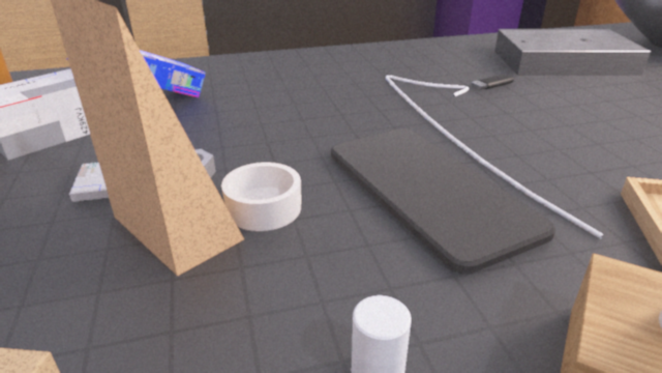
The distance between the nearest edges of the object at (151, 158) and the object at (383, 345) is 4.1 in.
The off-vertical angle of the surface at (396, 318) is 90 deg.
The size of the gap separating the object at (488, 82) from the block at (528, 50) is 0.9 in.
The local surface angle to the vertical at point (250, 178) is 1 deg.
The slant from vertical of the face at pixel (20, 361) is 90 deg.
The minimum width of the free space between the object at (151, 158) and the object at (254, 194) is 0.2 in.
